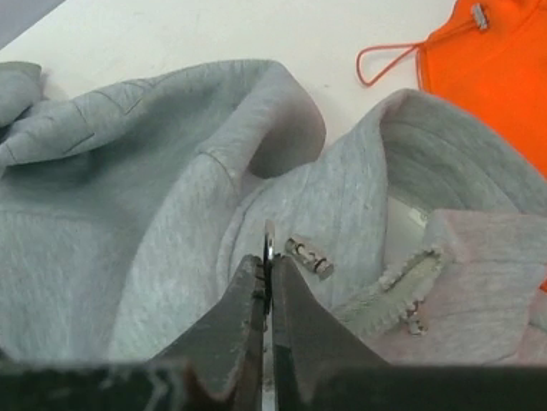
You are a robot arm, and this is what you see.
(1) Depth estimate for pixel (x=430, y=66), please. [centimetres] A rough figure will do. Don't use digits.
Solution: forty-six centimetres
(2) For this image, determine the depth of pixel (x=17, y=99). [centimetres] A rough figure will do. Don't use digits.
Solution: forty-eight centimetres
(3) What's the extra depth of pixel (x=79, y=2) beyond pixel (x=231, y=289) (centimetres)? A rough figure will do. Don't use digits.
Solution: fifty-two centimetres
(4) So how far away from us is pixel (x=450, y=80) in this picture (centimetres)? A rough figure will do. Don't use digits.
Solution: forty-four centimetres
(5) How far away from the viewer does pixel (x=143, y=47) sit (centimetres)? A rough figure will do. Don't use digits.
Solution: fifty-seven centimetres
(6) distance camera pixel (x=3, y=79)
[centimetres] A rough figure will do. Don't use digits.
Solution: fifty-one centimetres
